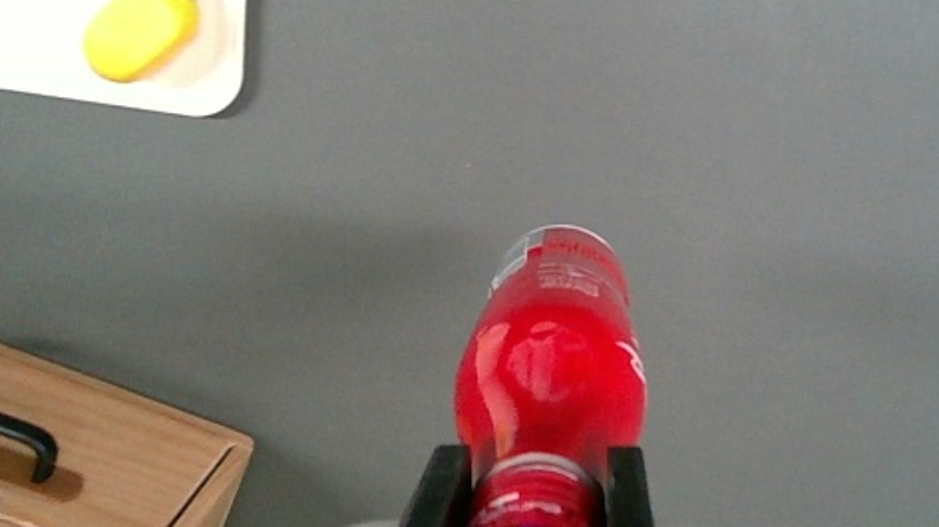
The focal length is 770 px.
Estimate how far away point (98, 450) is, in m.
0.547
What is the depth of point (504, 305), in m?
0.213
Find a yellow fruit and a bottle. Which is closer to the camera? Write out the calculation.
Yellow fruit: at (140, 30), depth ≈ 50.4 cm
Bottle: at (552, 384), depth ≈ 17.7 cm
Compare the depths: 17.7 < 50.4
Closer: bottle
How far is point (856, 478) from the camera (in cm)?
67.7
